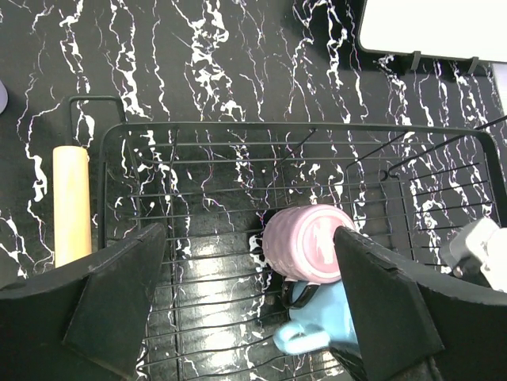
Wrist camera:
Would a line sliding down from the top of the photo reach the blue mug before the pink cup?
No
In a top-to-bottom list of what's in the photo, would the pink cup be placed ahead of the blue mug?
Yes
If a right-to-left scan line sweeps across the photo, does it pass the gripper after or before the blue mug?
After
